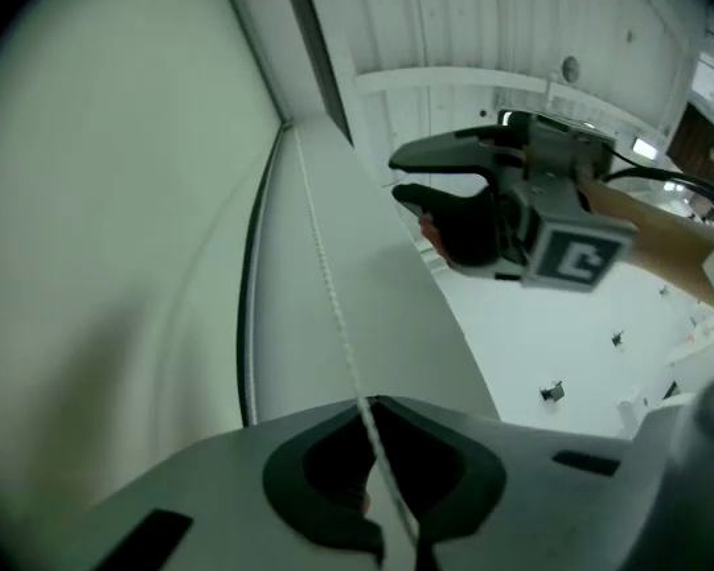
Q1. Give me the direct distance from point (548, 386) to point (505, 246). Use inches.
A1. Roughly 90.8 in in a straight line.

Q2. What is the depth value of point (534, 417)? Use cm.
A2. Somewhere near 121.1 cm.

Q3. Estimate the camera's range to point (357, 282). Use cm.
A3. Looks like 23.5 cm.

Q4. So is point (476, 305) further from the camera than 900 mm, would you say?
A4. yes

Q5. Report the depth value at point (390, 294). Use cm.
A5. Roughly 21.5 cm from the viewpoint.

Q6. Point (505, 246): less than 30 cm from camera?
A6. yes

